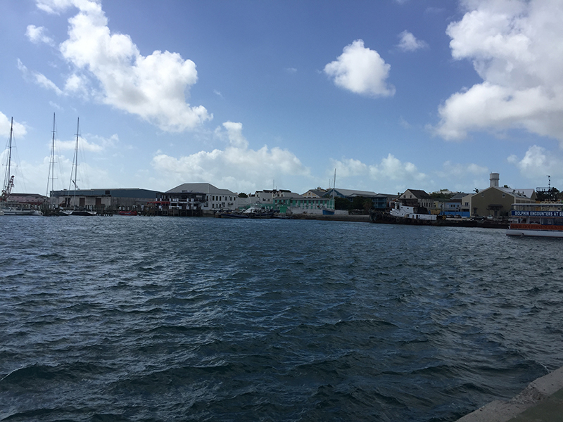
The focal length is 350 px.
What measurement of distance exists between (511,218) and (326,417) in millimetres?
50096

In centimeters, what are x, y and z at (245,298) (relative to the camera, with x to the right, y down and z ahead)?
(-115, 284, 1149)

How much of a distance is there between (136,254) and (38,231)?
25.0 metres

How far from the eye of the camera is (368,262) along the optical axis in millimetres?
20594

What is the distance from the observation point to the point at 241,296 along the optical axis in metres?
11.8

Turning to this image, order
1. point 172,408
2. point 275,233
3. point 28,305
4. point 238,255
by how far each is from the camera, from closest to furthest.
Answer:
point 172,408 < point 28,305 < point 238,255 < point 275,233

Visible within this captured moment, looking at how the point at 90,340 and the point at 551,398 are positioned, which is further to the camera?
the point at 90,340

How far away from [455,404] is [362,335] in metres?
3.01

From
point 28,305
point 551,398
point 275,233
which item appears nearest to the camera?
point 551,398

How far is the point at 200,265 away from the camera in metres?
18.4

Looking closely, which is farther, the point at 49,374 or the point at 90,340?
the point at 90,340

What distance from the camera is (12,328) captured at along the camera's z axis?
811 cm

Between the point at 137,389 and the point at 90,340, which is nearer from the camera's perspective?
the point at 137,389

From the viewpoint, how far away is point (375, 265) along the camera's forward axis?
19547mm

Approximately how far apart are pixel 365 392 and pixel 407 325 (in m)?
3.86

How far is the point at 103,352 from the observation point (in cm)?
694

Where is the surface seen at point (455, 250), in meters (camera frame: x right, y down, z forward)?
(14.32, 3.21, 29.12)

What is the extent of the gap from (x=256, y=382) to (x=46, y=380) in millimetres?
3426

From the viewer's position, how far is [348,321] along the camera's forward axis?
9.32 meters

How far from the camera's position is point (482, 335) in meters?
8.38

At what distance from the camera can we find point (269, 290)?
42.2 feet

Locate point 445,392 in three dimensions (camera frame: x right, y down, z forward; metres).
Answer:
(2.63, 2.90, 5.68)

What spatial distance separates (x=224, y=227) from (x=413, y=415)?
163 ft
